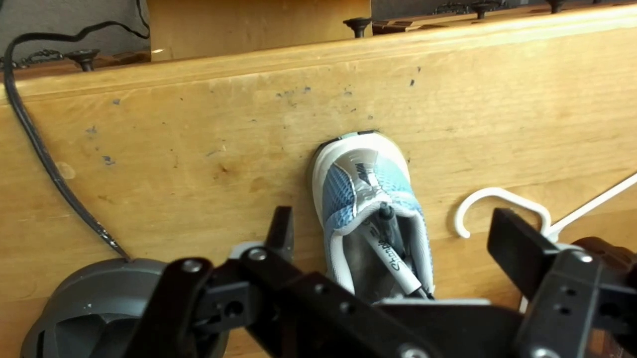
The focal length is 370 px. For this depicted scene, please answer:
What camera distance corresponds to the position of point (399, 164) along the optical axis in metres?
0.287

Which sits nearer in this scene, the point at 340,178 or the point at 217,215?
the point at 340,178

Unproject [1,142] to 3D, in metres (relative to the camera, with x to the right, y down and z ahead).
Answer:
(-0.247, -0.029, 0.283)

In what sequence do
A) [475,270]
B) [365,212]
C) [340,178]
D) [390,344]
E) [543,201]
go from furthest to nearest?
[475,270] → [543,201] → [340,178] → [365,212] → [390,344]

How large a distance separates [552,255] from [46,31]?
1.170 meters

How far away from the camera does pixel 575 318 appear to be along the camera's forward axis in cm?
8.1

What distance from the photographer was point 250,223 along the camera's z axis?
33.6 centimetres

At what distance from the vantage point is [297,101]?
0.971ft

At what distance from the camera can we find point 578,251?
117 mm

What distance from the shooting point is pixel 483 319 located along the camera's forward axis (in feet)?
0.295

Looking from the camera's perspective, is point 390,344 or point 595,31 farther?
point 595,31

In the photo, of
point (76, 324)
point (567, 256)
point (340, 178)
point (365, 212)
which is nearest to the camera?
point (567, 256)

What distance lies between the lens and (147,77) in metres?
0.279

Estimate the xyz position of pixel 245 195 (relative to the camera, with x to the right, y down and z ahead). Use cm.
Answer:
(-6.8, 1.4, 32.4)

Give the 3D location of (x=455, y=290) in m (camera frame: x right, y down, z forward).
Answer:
(0.146, 0.120, 0.398)

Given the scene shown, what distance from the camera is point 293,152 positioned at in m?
0.313

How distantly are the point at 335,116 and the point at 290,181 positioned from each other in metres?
0.070

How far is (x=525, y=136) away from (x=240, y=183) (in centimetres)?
26.0

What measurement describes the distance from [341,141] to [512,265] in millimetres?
173

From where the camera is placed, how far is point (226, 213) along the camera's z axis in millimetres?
329

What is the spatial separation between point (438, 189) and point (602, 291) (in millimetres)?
241

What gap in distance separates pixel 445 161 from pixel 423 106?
58mm

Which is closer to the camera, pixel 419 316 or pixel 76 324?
pixel 419 316
